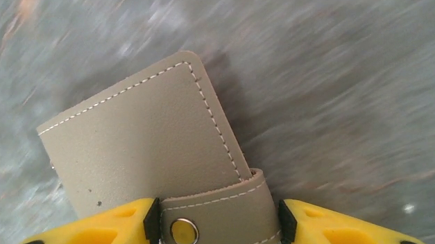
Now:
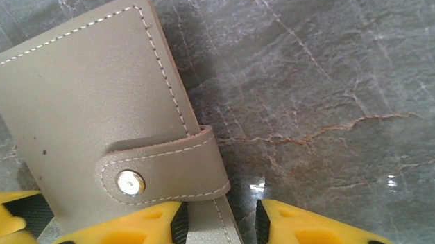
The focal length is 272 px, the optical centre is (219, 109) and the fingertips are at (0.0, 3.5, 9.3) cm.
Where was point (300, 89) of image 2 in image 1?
[370, 139]
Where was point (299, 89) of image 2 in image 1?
[369, 138]
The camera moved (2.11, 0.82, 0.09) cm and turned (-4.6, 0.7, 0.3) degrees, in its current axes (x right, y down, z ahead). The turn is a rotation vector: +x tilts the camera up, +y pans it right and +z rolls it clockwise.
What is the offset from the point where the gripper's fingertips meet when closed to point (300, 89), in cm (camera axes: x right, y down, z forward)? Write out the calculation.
In image 1: (370, 139)
Lens distortion: small
Without the rotation = (370, 139) rotated by (4.6, -0.7, -0.3) degrees = (365, 116)
Disparity in x = 365 - 300 = 65 px
Pixels from centre = 365 - 219 = 146 px
Depth = (focal length * move right - pixels from centre * move ahead) / disparity = (272 * 2.11 - 146 * 0.09) / 65 = (573.92 - 13.14) / 65 = 560.78 / 65 = 8.6 cm
Right of the camera = (x - centre x) * depth / focal length = (300 - 219) * 8.6 / 272 = 2.6 cm
Down from the camera = (y - centre y) * depth / focal length = (89 - 109) * 8.6 / 272 = -0.6 cm
Offset = (right, down, depth) - fingertips = (2.6, -0.6, 8.6) - (0.0, 3.5, 9.3) = (2.6, -4.1, -0.7) cm
Between the fingers? no
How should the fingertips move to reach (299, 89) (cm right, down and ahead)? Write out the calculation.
In image 1: (369, 138)
Lens distortion: small
Without the rotation = (369, 138) rotated by (4.6, -0.7, -0.3) degrees = (364, 115)
Disparity in x = 364 - 299 = 65 px
Pixels from centre = 364 - 219 = 145 px
Depth = (focal length * move right - pixels from centre * move ahead) / disparity = (272 * 2.11 - 145 * 0.09) / 65 = (573.92 - 13.05) / 65 = 560.87 / 65 = 8.6 cm
Right of the camera = (x - centre x) * depth / focal length = (299 - 219) * 8.6 / 272 = 2.5 cm
Down from the camera = (y - centre y) * depth / focal length = (89 - 109) * 8.6 / 272 = -0.6 cm
Offset = (right, down, depth) - fingertips = (2.5, -0.6, 8.6) - (0.0, 3.5, 9.3) = (2.5, -4.1, -0.7) cm
Between the fingers? no
